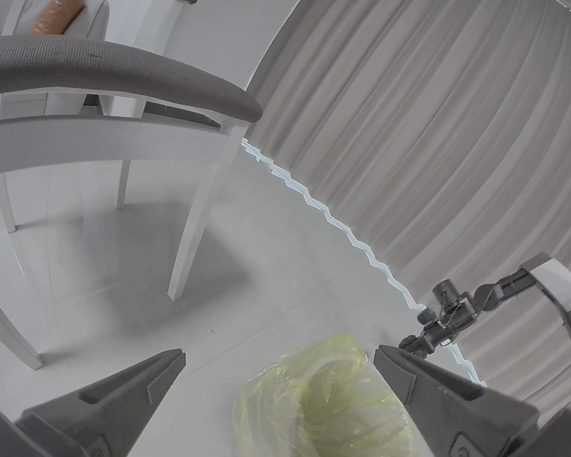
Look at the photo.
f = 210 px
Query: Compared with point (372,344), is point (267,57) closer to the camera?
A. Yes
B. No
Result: B
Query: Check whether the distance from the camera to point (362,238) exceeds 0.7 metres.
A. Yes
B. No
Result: A
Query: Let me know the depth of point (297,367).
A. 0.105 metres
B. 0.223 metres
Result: B
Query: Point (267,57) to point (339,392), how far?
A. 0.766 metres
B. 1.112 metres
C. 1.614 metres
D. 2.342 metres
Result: D
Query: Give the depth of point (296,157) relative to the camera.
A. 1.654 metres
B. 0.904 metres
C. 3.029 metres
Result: A
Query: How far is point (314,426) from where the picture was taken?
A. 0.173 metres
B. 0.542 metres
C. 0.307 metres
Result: C
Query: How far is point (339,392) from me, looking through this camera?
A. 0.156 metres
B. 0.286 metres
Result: B
